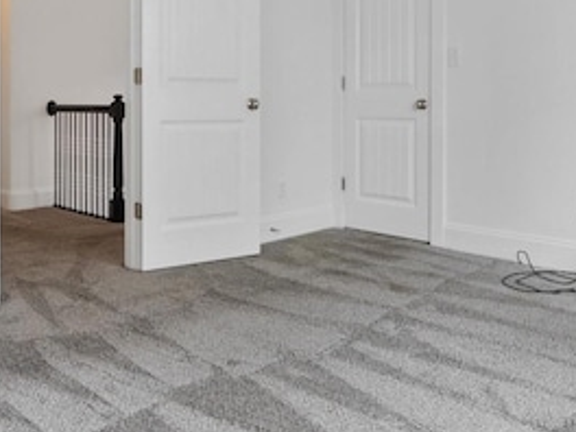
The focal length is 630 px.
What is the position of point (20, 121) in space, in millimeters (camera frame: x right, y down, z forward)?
(-2352, -847, 5330)

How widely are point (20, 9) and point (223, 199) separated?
298 cm

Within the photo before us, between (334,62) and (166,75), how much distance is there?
154cm

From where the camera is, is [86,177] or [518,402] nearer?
[518,402]

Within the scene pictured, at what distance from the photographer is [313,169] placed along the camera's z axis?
4.47m

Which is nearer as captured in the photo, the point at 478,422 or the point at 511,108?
the point at 478,422

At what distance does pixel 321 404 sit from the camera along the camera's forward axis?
2043mm

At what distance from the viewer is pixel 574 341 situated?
8.57 feet

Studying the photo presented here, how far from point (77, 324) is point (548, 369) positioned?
70.6 inches

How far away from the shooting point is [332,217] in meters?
4.63

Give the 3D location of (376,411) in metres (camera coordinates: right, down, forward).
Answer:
(0.25, 0.55, 2.01)

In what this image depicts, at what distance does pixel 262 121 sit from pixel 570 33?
189 centimetres

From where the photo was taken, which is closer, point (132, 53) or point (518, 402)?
point (518, 402)

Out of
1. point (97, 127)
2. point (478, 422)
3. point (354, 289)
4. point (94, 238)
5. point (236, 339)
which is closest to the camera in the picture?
point (478, 422)

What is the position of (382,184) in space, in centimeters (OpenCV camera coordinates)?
(64, -25, 438)

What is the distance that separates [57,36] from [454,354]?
14.9 feet

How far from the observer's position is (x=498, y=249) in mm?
3838

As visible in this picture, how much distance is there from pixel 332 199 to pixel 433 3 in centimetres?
156

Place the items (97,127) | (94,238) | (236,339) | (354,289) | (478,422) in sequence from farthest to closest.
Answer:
(97,127) > (94,238) > (354,289) > (236,339) > (478,422)

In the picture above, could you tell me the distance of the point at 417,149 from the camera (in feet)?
13.6

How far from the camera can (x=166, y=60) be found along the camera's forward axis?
3.35 metres

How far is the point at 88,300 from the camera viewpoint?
2968 mm

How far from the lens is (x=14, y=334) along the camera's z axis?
2527 millimetres
